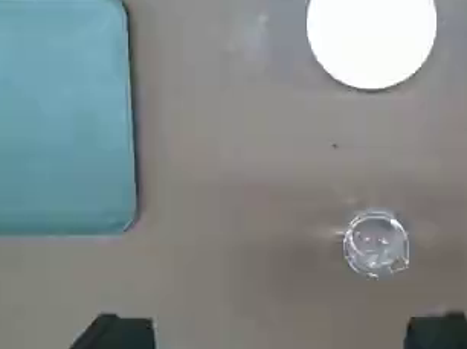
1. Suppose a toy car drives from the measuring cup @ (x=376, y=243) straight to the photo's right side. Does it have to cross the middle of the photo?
No
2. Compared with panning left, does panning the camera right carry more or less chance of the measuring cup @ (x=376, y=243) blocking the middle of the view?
More
